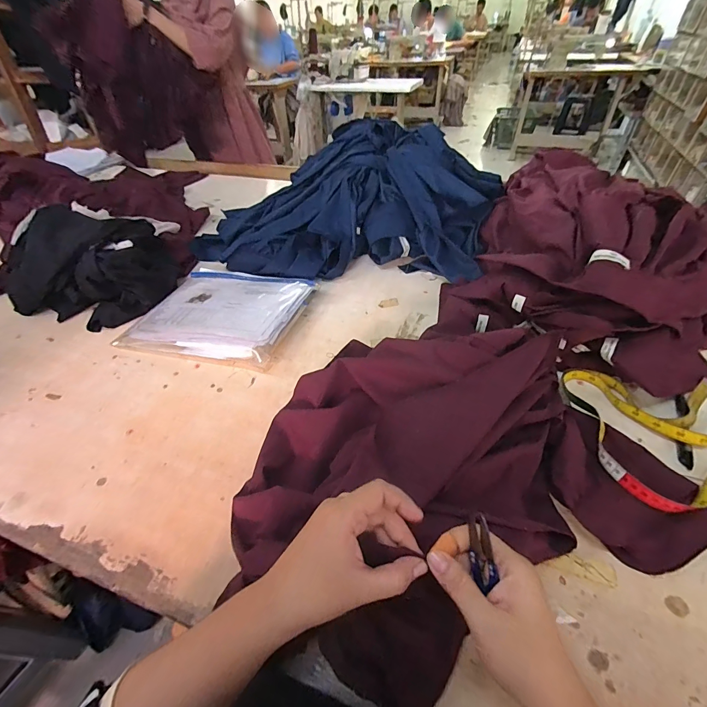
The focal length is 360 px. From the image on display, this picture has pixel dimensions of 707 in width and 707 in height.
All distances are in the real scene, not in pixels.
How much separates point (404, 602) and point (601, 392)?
0.41 m

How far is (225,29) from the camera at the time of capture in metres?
1.27

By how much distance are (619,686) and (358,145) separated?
1.01 metres

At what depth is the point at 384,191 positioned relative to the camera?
0.80 m

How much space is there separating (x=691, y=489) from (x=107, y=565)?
0.64m

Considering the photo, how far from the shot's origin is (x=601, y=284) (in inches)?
17.96

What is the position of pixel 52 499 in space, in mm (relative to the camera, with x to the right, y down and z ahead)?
(-381, 185, 450)

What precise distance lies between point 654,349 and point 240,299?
68.1cm

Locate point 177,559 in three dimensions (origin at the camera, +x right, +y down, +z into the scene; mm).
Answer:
(-196, 230, 397)

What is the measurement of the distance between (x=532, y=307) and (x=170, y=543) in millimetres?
549

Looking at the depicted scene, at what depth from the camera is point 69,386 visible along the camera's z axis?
593 millimetres

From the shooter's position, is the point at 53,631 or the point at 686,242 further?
the point at 53,631

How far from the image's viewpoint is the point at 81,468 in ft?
1.56

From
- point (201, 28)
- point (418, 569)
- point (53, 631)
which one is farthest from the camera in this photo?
point (201, 28)

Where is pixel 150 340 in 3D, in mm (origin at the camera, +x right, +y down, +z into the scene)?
(-374, -24, 655)

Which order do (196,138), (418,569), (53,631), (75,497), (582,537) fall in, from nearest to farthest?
(418,569), (582,537), (75,497), (53,631), (196,138)

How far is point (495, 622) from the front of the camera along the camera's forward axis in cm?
22.9

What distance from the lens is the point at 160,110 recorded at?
4.541 feet

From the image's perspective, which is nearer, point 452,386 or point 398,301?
point 452,386

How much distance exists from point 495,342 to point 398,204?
0.50 m

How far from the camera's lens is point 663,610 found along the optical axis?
341mm

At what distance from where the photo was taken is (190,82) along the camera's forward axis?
1.32 metres

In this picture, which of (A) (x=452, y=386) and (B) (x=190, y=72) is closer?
(A) (x=452, y=386)
